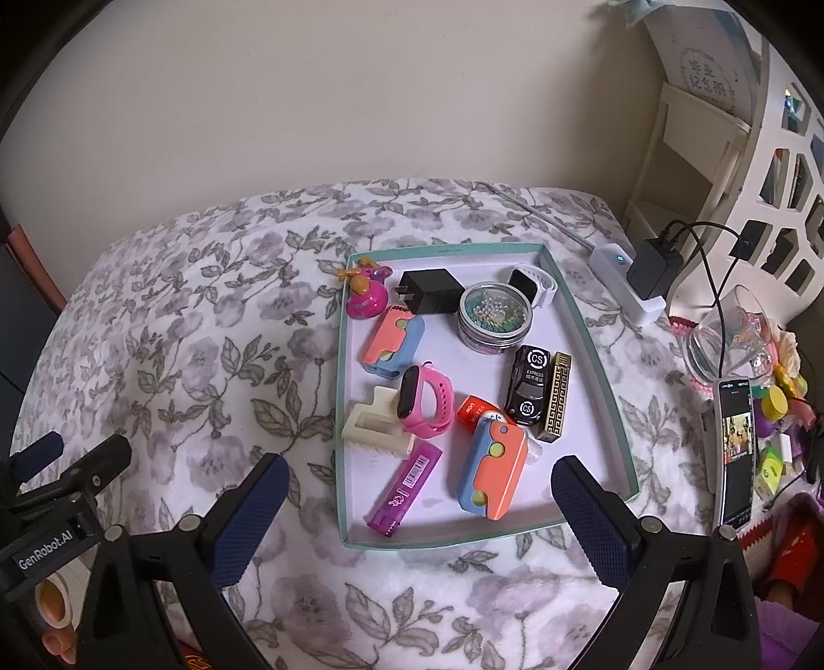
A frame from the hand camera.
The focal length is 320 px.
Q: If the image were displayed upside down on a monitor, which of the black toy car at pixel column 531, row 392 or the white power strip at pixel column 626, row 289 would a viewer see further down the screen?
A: the white power strip
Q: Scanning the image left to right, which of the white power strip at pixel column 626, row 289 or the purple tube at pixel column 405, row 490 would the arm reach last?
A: the white power strip
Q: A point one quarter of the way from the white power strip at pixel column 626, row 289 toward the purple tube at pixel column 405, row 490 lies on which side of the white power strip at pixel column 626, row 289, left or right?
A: left
